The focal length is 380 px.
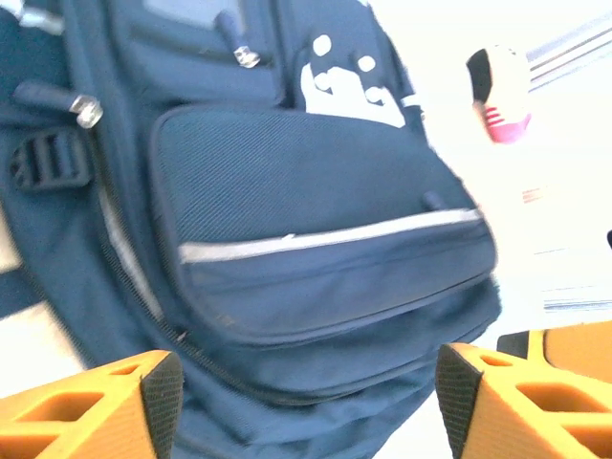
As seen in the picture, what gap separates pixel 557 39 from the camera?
725 mm

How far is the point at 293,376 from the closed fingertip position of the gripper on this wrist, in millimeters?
100

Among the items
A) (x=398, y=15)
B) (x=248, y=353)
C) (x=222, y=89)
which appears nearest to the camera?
(x=248, y=353)

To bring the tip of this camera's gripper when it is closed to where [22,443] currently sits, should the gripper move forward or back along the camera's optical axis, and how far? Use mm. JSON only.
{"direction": "back", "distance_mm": 34}

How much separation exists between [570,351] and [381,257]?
10.4cm

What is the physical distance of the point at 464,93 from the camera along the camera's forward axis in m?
0.55

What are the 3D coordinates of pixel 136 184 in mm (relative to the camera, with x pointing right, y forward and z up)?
(-88, 198, 24)

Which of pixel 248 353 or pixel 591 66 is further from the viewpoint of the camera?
pixel 591 66

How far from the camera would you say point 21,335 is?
193 millimetres

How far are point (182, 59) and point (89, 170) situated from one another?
9.7cm

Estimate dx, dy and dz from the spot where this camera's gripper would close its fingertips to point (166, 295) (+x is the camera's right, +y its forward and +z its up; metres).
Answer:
(-0.068, 0.089, 0.002)

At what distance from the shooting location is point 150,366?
0.264 ft

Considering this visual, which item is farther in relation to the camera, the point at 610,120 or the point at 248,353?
the point at 610,120

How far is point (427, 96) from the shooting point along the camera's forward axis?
0.52 metres

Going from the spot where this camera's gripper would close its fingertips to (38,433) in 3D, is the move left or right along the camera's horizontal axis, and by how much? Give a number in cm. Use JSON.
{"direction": "left", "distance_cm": 4.4}

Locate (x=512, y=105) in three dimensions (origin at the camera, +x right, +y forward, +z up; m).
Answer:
(0.356, 0.632, 0.210)

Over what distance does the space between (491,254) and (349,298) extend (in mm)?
132

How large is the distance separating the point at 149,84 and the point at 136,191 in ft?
0.24

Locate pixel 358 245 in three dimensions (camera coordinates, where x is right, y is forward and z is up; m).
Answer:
(0.032, 0.216, -0.009)

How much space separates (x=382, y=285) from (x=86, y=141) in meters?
0.18

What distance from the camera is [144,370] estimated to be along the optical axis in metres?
0.08

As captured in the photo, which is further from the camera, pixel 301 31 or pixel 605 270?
pixel 605 270

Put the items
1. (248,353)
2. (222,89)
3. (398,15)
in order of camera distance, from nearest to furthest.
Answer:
1. (248,353)
2. (222,89)
3. (398,15)

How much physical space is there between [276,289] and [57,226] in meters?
0.11

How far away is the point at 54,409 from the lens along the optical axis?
0.232 feet

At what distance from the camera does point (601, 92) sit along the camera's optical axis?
0.70 meters

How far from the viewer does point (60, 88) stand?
0.20m
